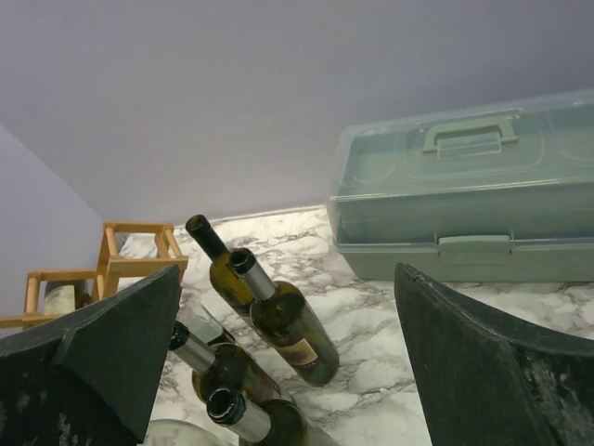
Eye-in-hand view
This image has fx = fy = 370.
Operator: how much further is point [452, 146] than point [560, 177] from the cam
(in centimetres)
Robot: 8.6 centimetres.
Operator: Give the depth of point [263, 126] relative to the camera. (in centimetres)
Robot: 72.5 centimetres.
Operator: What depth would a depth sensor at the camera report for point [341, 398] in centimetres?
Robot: 54.6 centimetres.
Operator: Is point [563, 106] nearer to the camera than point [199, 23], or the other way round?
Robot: Point [563, 106].
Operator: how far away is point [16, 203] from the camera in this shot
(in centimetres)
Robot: 81.7 centimetres.
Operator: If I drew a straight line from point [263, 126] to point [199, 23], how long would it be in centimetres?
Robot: 21.0 centimetres.
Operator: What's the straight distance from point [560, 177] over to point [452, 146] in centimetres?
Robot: 13.9 centimetres.
